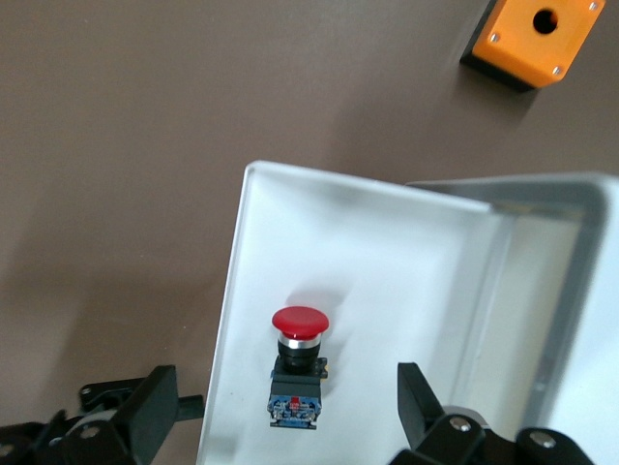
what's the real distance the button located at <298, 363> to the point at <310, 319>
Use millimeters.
About 30 millimeters.
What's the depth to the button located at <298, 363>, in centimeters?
About 24.4 centimeters.
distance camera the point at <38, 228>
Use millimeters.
About 414 millimeters.
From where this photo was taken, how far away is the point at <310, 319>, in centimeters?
About 24.8 centimeters.
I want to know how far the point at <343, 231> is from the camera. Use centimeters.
About 26.3 centimeters.
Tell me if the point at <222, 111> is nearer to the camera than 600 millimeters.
Yes.
